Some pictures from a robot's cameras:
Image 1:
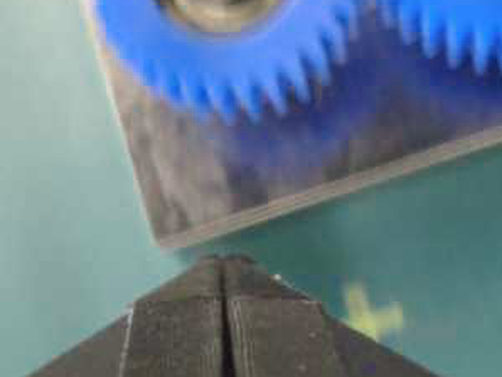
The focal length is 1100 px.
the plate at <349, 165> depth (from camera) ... 292 mm
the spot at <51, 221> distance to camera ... 329 mm
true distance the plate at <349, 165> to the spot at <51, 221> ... 95 mm
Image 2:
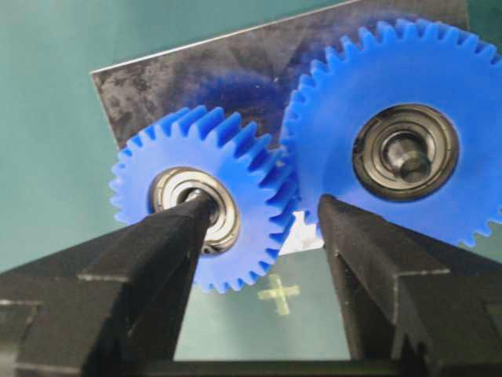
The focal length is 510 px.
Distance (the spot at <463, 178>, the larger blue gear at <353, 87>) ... 51 mm
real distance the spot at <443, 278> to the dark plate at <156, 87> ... 132 mm
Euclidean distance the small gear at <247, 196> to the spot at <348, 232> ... 37 mm
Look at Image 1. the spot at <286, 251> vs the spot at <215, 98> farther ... the spot at <286, 251>
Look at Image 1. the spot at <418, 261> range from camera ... 308 mm
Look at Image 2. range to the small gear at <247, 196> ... 153 mm
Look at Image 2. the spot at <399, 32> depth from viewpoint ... 153 mm
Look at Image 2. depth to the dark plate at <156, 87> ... 189 mm
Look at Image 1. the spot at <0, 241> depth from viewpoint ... 331 mm
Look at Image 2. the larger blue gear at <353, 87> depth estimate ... 159 mm
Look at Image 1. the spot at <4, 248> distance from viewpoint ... 331 mm
